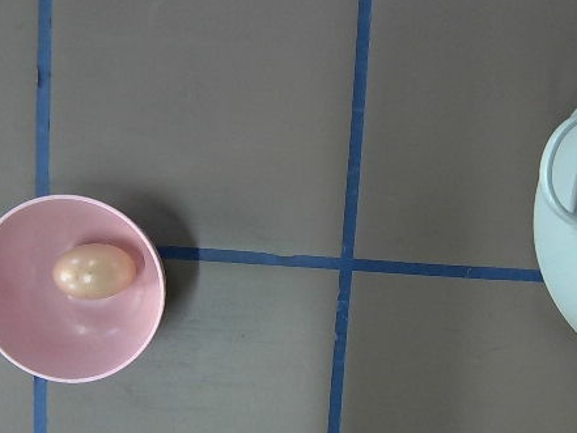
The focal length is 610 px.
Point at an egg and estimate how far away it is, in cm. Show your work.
Location: (93, 271)
Opposite edges: (52, 271), (135, 271)
Span in the image = 135 - 52 = 83 px
Physical span ≈ 5.8 cm
Distance = focal length * physical span / span in the image = 610 * 5.8 / 83 = 42.6 cm
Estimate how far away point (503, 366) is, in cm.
50.0
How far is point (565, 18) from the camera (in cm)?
46.5
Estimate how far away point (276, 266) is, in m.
0.485
